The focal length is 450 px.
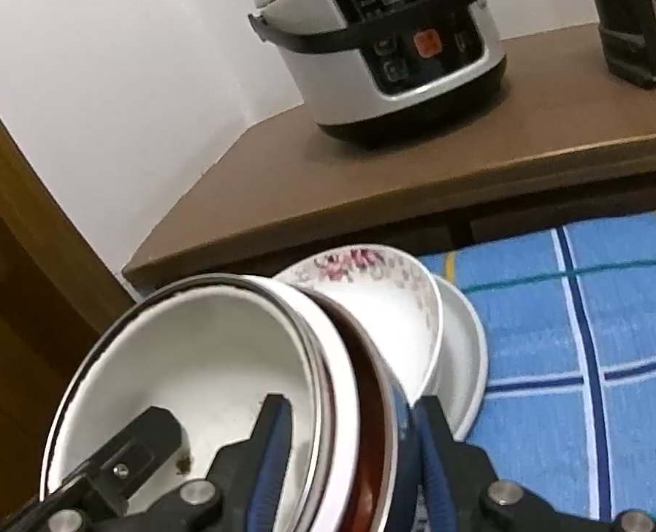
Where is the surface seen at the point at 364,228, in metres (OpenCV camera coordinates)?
(0.030, -0.031, 0.369)

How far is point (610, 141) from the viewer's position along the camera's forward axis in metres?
0.26

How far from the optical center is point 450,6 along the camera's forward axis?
0.32 metres

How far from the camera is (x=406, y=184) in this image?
1.089ft

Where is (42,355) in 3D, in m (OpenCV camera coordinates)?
(-0.410, 0.120, 0.535)

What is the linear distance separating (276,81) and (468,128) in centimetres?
44.8

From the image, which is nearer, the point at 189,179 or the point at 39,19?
the point at 39,19

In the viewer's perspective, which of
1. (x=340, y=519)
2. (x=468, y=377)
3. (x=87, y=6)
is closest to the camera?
(x=340, y=519)

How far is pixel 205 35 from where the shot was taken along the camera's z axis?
2.221 ft

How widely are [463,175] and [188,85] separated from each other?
50.8 centimetres

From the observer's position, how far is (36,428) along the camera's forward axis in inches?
19.99

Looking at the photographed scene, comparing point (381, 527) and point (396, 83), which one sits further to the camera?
point (396, 83)

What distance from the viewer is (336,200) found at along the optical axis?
364mm

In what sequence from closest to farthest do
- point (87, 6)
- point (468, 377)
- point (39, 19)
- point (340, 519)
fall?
point (340, 519)
point (468, 377)
point (39, 19)
point (87, 6)

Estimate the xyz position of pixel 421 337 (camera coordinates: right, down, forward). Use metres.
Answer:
(0.049, 0.037, 0.228)

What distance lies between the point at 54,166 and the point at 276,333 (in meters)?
0.43

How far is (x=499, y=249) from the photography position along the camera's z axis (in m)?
0.29

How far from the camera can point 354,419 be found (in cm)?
8.6

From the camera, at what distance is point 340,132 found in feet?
1.36

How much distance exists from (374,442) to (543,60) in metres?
0.51

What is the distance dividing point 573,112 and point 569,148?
67mm

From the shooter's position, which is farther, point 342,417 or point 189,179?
point 189,179

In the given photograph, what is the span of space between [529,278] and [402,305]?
85 mm
